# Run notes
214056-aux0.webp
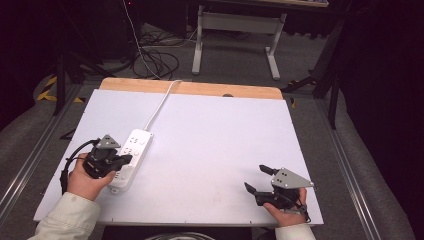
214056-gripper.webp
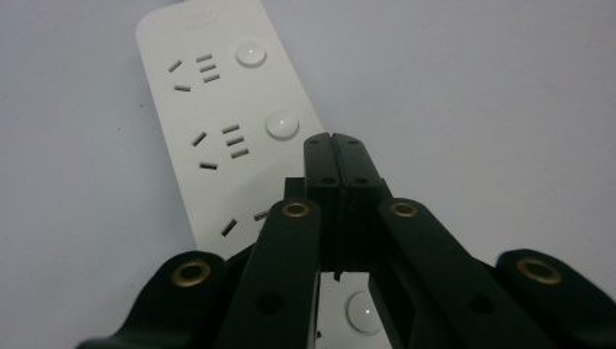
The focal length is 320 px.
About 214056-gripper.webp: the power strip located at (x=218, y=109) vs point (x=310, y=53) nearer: the power strip located at (x=218, y=109)
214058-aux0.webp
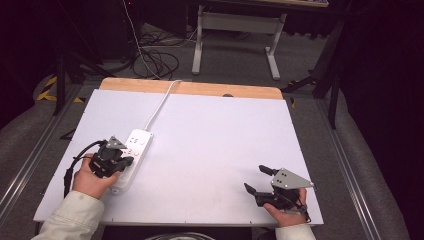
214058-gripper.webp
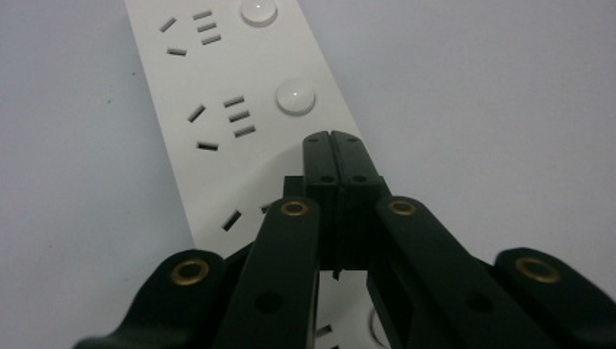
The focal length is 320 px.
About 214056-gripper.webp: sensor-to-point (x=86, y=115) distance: 176 millimeters
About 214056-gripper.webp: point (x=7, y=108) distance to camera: 177 millimeters
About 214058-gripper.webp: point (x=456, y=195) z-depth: 141 millimeters
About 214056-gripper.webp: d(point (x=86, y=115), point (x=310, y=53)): 135 millimeters
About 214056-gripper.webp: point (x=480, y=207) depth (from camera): 165 millimeters
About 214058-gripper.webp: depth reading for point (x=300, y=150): 113 millimeters
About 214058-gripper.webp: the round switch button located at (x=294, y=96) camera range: 117 millimeters
